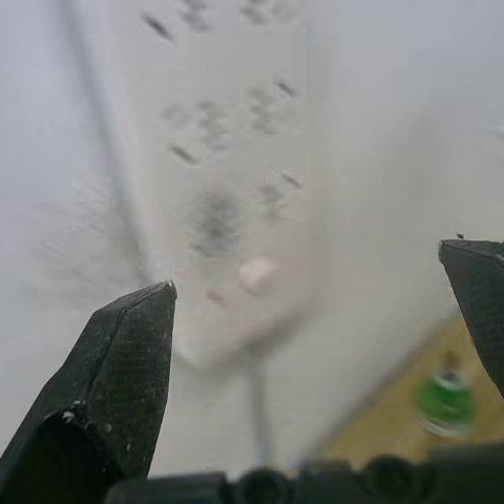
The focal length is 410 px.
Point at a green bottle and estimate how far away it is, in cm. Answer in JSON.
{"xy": [446, 404], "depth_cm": 34.3}
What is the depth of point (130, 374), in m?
0.074
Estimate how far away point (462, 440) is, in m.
0.305
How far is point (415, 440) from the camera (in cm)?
32.1
